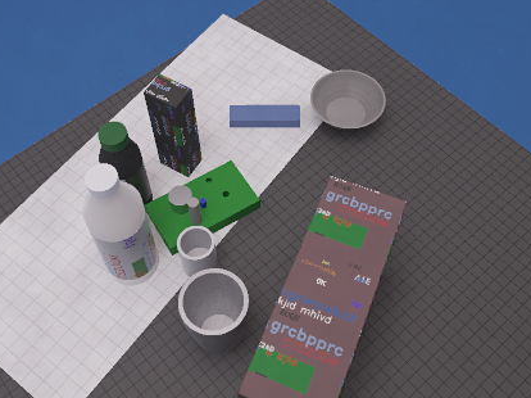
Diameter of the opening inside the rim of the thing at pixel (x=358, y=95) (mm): 86
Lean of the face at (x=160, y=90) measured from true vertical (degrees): 89
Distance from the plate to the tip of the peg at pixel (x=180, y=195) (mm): 20
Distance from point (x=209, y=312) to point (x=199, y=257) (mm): 61
